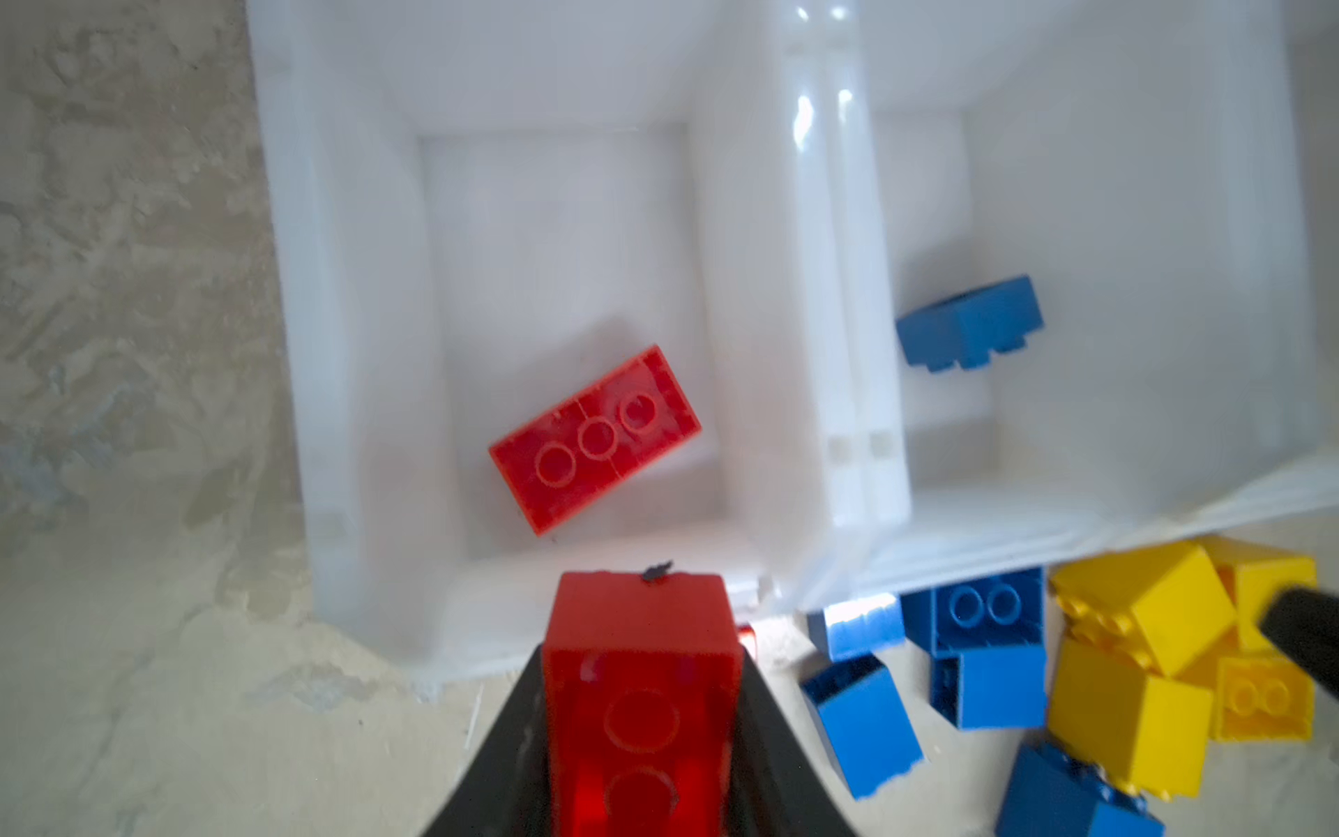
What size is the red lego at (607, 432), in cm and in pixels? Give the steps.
Physical size ≈ 6.4 cm
Edge pixels: (511, 492), (680, 388)
Apparent size = √((680 − 511)² + (492 − 388)²) = 198 px
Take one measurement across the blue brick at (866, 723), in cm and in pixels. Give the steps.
Physical size ≈ 3.4 cm
Edge pixels: (823, 741), (904, 708)
Apparent size = √((904 − 823)² + (741 − 708)²) = 87 px
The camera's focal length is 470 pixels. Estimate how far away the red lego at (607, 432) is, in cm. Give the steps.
Depth = focal length × physical size ÷ apparent size = 470 × 6.4 ÷ 198 = 15.2 cm
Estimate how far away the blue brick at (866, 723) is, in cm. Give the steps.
Depth = focal length × physical size ÷ apparent size = 470 × 3.4 ÷ 87 = 18.4 cm
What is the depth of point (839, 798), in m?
0.193
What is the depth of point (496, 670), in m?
0.137
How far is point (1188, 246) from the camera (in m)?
0.131
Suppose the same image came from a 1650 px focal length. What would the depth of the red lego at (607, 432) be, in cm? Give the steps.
Depth = focal length × physical size ÷ apparent size = 1650 × 6.4 ÷ 198 = 53.3 cm
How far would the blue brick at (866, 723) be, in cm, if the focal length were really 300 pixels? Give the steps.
Depth = focal length × physical size ÷ apparent size = 300 × 3.4 ÷ 87 = 11.7 cm
